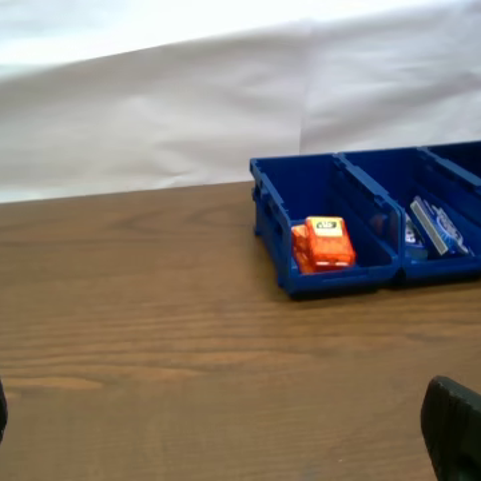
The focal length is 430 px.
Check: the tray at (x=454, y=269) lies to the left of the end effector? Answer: No.
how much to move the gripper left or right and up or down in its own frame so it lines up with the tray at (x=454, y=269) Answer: 20.6 centimetres right, then 12.0 centimetres down.
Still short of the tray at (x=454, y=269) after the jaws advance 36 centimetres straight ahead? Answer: No.
